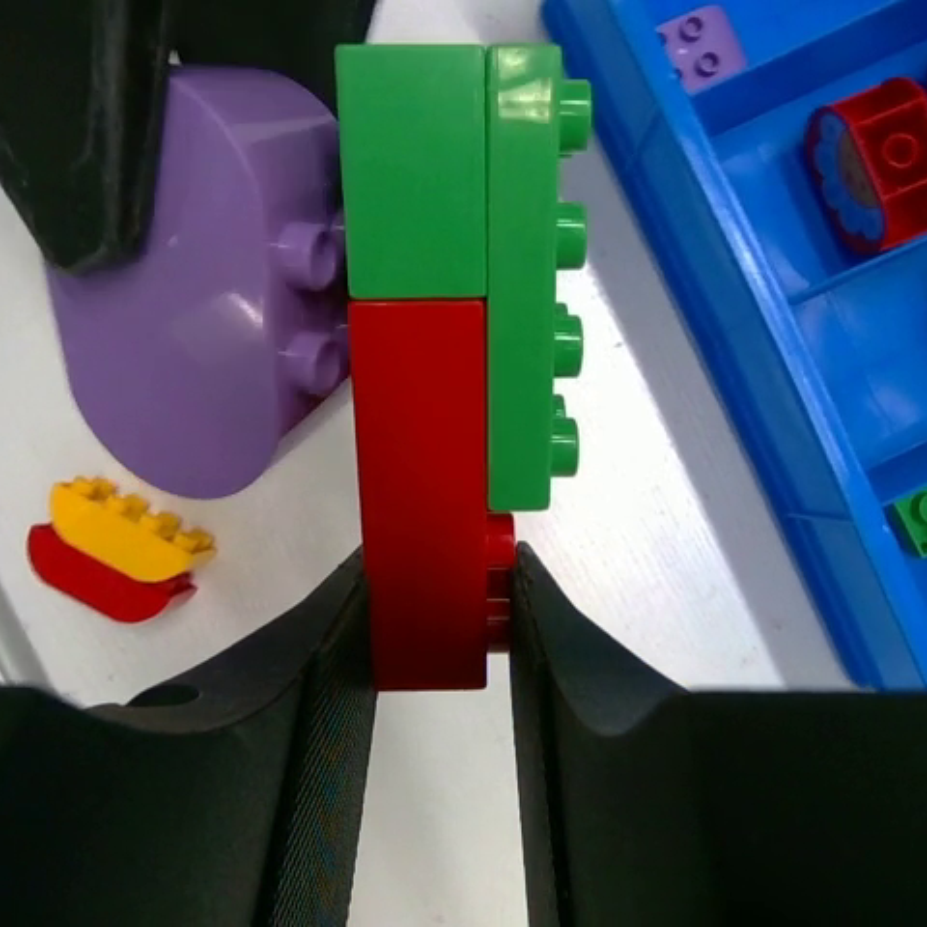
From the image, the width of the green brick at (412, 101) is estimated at 19 mm.
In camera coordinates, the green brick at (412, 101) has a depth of 96 mm.
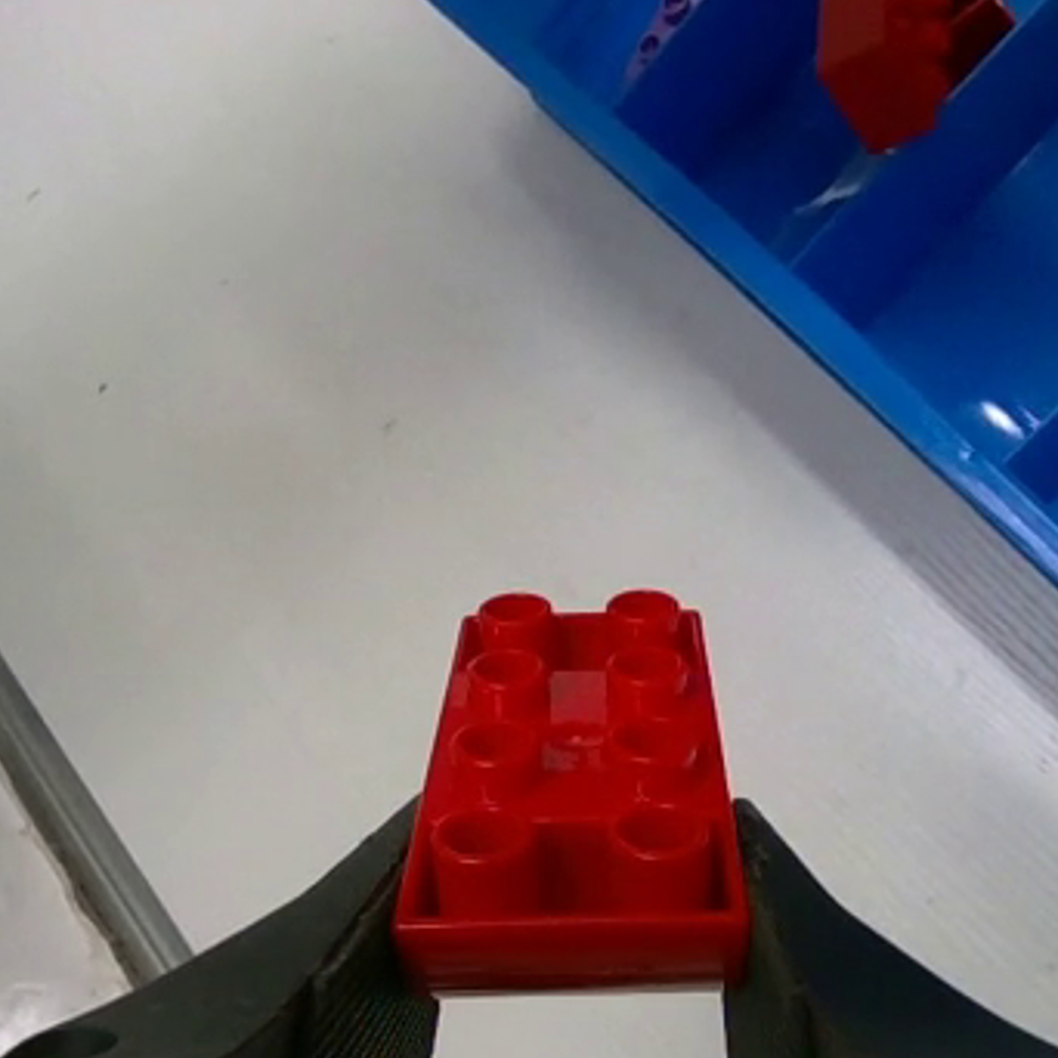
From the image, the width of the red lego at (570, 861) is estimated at 32 mm.
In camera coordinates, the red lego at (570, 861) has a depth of 118 mm.
